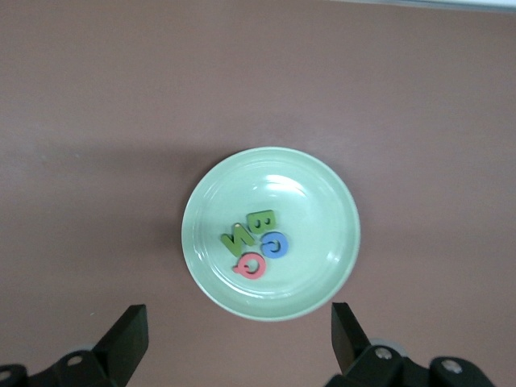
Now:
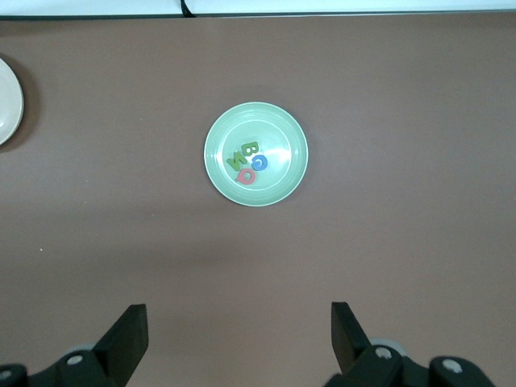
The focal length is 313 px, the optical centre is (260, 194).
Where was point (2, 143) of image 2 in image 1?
out of view
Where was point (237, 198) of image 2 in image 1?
[233, 304]
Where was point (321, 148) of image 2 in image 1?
[378, 228]
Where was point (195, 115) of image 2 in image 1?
[171, 157]
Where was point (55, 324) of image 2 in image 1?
out of view
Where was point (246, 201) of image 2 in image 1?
[247, 310]
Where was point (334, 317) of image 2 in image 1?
on the gripper
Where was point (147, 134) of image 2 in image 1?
[86, 182]
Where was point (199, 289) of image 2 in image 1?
out of view
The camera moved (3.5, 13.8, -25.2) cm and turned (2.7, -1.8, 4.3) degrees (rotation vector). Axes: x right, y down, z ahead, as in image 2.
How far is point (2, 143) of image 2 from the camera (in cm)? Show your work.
In image 1: out of view, so can't triangulate
Estimated depth ≈ 60.0 cm
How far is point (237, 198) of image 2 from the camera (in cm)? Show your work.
In image 1: (233, 304)
Lens distortion: small
Without the rotation = (233, 304) rotated by (-2.7, 1.8, -4.3) degrees = (251, 322)
Disparity in y = 322 - 198 = 124 px
Pixels from centre = 322 - 194 = 128 px
Depth = (focal length * move down - pixels from centre * move ahead) / disparity = (313 * 13.8 - 128 * (-25.2)) / 124 = (4319.4 - (-3225.6)) / 124 = 7545 / 124 = 60.8 cm
